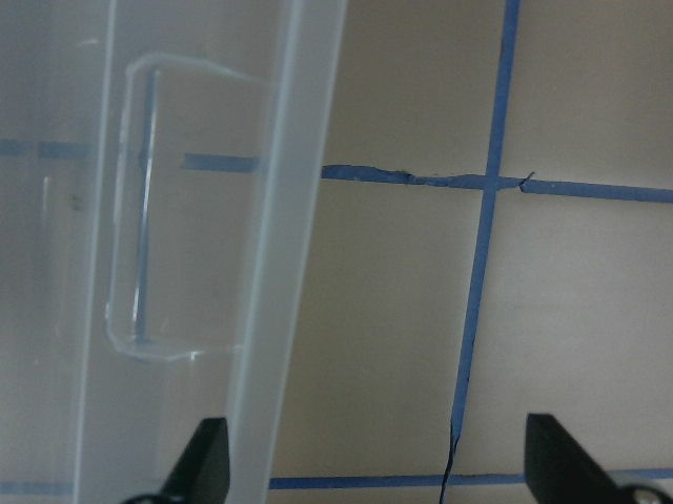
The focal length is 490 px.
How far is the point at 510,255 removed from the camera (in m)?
0.359

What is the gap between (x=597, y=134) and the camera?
349mm

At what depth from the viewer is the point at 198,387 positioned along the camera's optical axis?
0.348 meters

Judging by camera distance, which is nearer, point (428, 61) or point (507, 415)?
point (428, 61)

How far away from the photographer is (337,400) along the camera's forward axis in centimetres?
36.4

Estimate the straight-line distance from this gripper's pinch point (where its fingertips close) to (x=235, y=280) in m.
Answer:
0.200

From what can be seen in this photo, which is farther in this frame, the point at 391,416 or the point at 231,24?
the point at 391,416

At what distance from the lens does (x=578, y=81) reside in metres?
0.340

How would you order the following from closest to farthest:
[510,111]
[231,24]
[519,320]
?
[231,24] < [510,111] < [519,320]

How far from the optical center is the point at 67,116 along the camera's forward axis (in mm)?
302

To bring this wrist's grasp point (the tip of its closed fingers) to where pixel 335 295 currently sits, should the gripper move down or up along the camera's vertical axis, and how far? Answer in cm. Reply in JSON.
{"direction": "up", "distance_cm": 2.6}

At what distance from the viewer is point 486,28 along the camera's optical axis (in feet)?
1.063

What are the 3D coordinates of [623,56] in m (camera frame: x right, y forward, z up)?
(0.197, 0.340, 0.136)

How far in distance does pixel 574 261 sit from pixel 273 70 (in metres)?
0.258

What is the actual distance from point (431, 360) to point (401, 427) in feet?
0.193

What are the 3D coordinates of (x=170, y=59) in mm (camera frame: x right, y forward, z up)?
(-107, 303, 119)

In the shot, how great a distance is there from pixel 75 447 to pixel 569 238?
390 millimetres

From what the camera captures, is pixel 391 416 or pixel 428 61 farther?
pixel 391 416

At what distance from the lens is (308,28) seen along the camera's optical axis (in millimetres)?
310

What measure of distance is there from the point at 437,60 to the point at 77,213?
10.12 inches

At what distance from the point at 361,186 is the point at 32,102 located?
21.3 centimetres

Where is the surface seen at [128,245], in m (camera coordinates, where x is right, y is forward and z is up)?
(-0.142, 0.322, 0.002)

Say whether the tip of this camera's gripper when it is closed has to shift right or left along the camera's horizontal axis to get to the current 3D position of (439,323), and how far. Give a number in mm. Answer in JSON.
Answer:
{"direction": "right", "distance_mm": 61}

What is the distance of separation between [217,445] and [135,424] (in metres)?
0.255

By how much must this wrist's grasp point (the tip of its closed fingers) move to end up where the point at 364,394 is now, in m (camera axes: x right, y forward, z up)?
(0.005, 0.207, -0.050)

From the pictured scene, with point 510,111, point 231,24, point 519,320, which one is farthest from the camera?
point 519,320

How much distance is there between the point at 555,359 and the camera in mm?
382
